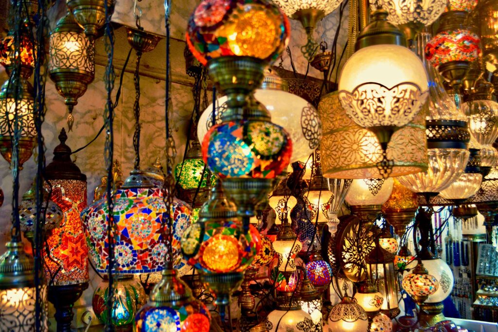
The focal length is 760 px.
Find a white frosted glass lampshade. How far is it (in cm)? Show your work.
Position in the image: (281, 116)
Opposite edges: (206, 108), (320, 126)
Size in pixels = √((320 − 206)² + (126 − 108)²) = 115 px
Physical size ≈ 25.5 cm
Depth = focal length × physical size ÷ size in pixels = 760 × 25.5 ÷ 115 = 168.5 cm
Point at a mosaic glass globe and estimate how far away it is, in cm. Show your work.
Position in the image: (135, 230)
Opposite edges: (86, 239), (190, 221)
Size in pixels = √((190 − 86)² + (239 − 221)²) = 106 px
Physical size ≈ 21.6 cm
Depth = focal length × physical size ÷ size in pixels = 760 × 21.6 ÷ 106 = 154.9 cm
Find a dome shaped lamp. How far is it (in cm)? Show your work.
Position in the image: (371, 82)
Opposite edges: (380, 9), (385, 177)
Size in pixels = √((385 − 380)² + (177 − 9)²) = 168 px
Physical size ≈ 36.4 cm
Depth = focal length × physical size ÷ size in pixels = 760 × 36.4 ÷ 168 = 164.7 cm
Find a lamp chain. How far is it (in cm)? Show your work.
Position in the image: (137, 111)
Opposite edges: (136, 169), (137, 50)
Size in pixels = √((137 − 136)² + (169 − 50)²) = 119 px
Physical size ≈ 28.8 cm
Depth = focal length × physical size ÷ size in pixels = 760 × 28.8 ÷ 119 = 183.9 cm
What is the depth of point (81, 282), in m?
2.144
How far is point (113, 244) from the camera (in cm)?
149.0
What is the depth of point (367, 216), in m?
2.592
